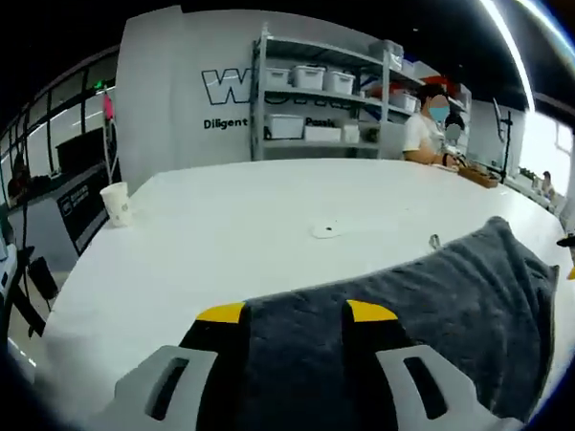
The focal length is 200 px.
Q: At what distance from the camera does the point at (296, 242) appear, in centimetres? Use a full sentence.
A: Looking through the camera, the point at (296, 242) is about 31.1 centimetres away.
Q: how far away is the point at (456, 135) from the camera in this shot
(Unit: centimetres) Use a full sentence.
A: From the lens, the point at (456, 135) is about 139.0 centimetres away.
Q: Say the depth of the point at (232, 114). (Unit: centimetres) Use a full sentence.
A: Along the camera's viewing axis, the point at (232, 114) is 215.6 centimetres out.
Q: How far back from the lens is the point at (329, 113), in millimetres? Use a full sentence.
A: The point at (329, 113) lies at roughly 2535 millimetres from the camera.
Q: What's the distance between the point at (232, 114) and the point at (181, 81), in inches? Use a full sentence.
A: The direct distance between the point at (232, 114) and the point at (181, 81) works out to 31.1 inches.
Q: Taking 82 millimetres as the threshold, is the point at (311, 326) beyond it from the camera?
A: yes
